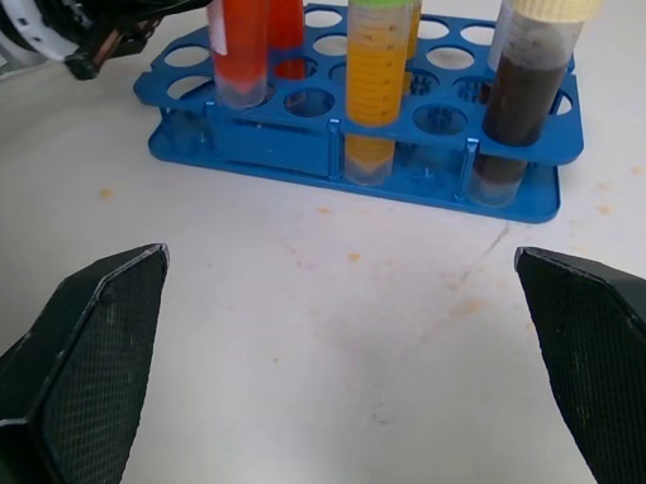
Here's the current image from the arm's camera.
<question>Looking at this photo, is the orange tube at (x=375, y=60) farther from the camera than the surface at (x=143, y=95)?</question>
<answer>no</answer>
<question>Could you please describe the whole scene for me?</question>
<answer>Two dark, ridged gripper fingers are open over a pale surface with small stains and marks. Beyond them is a blue rack holding capped tubes with red, orange and dark brown contents. Part of a black and white object can be seen at the upper left.</answer>
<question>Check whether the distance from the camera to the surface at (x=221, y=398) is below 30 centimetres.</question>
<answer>yes</answer>
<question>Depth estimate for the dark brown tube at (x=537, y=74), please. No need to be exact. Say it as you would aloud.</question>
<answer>twenty-two centimetres</answer>
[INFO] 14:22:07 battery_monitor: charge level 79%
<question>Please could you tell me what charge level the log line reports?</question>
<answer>The log line reports a charge level of 79%.</answer>
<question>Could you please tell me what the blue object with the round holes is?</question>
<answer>It is a rack for holding tubes.</answer>
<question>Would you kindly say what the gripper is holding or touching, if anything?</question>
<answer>The gripper does not appear to be holding or touching anything.</answer>
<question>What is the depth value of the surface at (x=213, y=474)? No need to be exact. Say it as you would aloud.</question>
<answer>nineteen centimetres</answer>
